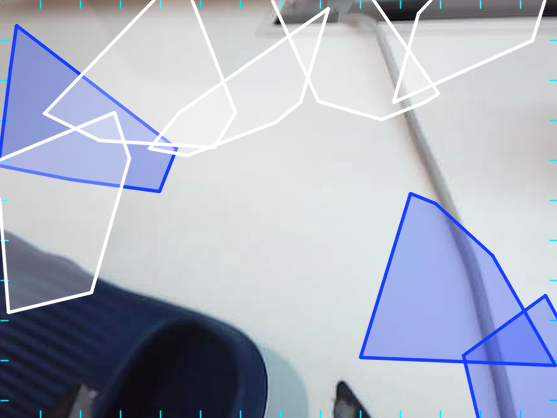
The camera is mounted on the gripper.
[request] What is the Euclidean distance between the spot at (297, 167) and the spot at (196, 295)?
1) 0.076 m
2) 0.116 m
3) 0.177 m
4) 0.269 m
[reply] 2
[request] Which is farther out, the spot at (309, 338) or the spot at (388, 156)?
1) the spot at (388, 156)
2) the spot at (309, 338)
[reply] 1
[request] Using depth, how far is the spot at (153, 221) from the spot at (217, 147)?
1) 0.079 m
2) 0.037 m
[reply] 1
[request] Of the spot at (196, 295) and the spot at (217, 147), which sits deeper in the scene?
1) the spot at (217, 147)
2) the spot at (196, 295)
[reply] 1
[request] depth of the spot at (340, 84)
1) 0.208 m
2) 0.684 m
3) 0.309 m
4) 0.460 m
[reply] 4
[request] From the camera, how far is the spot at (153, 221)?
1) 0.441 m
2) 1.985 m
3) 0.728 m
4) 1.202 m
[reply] 1
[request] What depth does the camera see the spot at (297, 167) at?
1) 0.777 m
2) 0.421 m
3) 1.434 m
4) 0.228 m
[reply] 2
